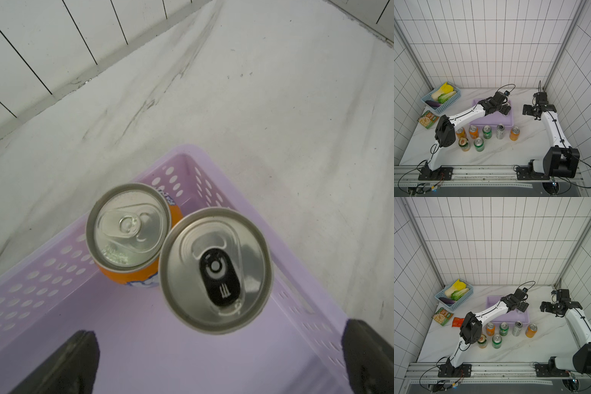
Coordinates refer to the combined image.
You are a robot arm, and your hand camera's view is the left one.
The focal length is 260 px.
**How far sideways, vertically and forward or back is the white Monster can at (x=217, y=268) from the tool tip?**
Right: 6 mm, up: 5 mm, forward: 29 mm.

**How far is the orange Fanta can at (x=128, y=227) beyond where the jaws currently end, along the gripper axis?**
68 mm.

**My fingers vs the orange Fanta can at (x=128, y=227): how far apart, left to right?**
Left: 46 mm.

